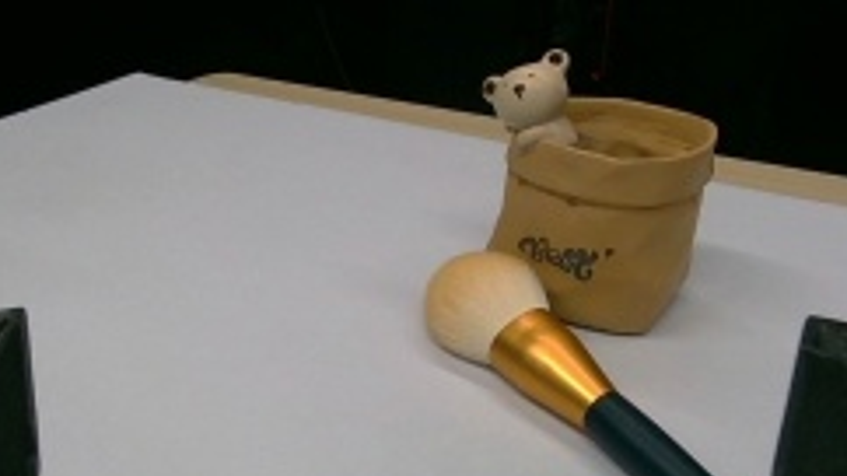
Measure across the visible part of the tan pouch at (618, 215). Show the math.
Real span: about 7.3 cm
Edge pixels: (506, 187), (693, 234)
Span in pixels = sqrt((693 - 506)^2 + (234 - 187)^2) = 193 px
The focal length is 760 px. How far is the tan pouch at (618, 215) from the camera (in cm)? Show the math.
Distance = focal length * real span / span in pixels = 760 * 7.3 / 193 = 28.7 cm
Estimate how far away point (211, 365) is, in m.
0.307
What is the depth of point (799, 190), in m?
0.457
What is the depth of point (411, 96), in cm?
153.7
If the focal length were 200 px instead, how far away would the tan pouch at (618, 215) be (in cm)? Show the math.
Distance = focal length * real span / span in pixels = 200 * 7.3 / 193 = 7.6 cm
